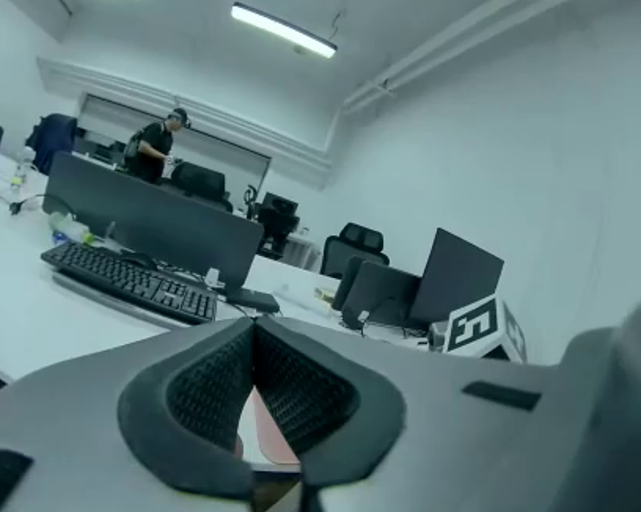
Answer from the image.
[request] Relative to the camera, is point [437, 95] nearer than point [234, 184]?
[reply] Yes.
[request] closer to camera: point [145, 159] or the keyboard located at [132, 280]?
[reply] keyboard located at [132, 280]
[request] What's the range from the camera to point [286, 63], in meters? Round it. Digits only.
[reply] 2.8
[request] does point [167, 93] sit further than 1 meter away from the lens
[reply] Yes.
[request] In this picture, how far from the camera is point [164, 66], in meters? Round it. Digits only.
[reply] 2.2
[request] Please tell me the depth of point [79, 84] as seen from the camera. [meters] Round it. Digits only.
[reply] 1.8
